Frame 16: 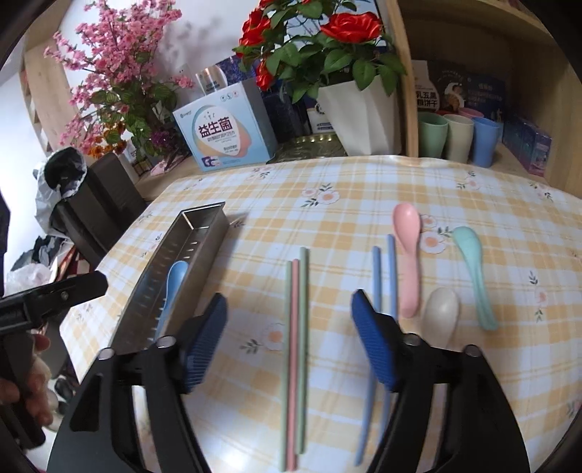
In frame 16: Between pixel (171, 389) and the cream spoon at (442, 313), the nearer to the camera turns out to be pixel (171, 389).
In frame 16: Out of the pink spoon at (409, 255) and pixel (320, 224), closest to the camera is the pink spoon at (409, 255).
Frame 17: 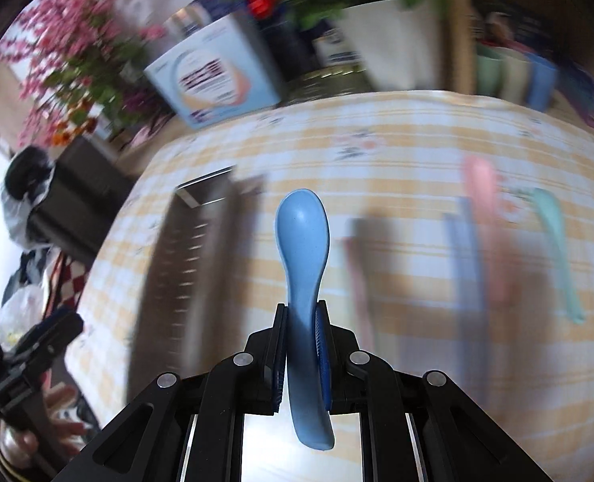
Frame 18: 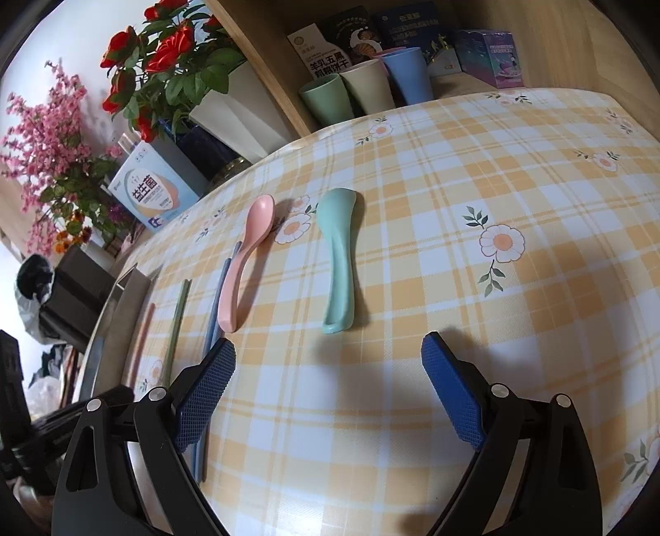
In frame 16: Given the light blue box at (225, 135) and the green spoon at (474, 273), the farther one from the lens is the light blue box.
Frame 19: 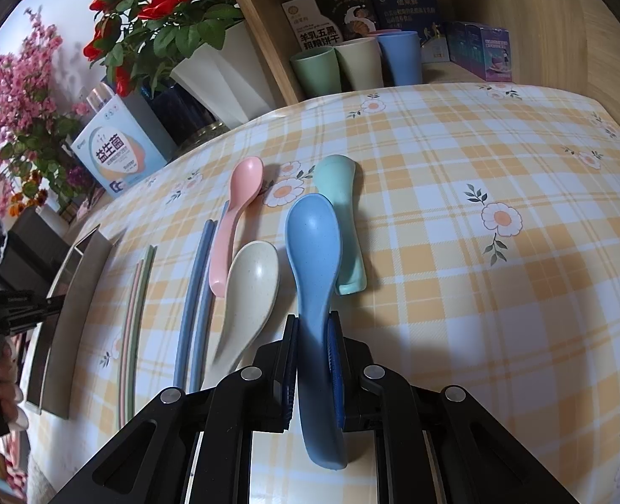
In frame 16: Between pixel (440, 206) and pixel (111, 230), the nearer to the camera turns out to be pixel (440, 206).
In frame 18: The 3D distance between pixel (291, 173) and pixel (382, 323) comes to 0.259 m.
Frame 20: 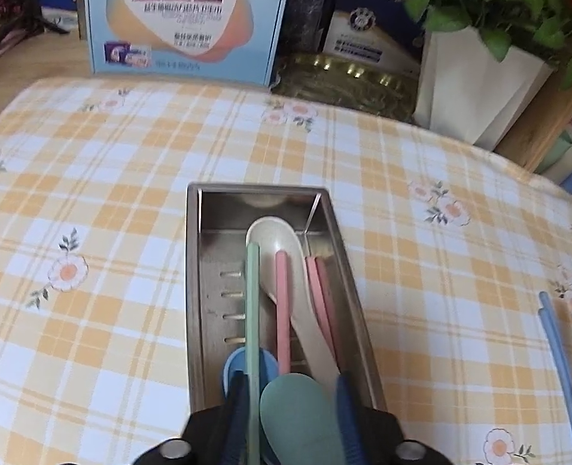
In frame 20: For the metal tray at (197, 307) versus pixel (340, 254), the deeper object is pixel (340, 254).
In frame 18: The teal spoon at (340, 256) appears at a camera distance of 0.176 m.
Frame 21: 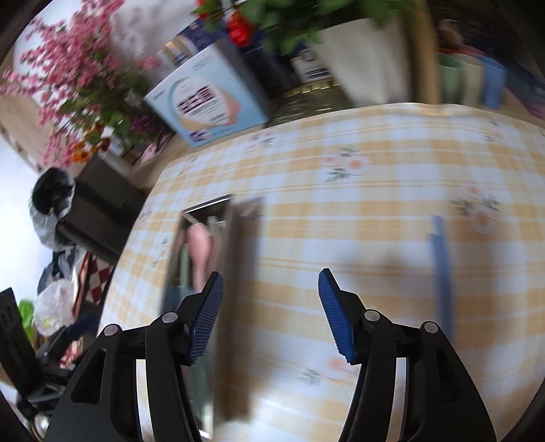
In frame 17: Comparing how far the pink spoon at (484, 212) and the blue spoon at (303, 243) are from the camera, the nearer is the blue spoon.
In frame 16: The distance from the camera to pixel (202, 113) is 0.531 m.
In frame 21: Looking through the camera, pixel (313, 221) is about 0.239 m away.
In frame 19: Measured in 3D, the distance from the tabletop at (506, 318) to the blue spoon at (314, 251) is 0.111 m.
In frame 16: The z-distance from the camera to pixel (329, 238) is 0.288 m.
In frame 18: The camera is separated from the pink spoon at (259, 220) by 0.250 m.
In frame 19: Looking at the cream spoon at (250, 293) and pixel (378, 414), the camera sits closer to pixel (378, 414).
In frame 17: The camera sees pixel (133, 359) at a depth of 0.189 m.
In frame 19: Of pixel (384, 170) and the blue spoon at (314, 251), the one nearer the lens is the blue spoon at (314, 251).
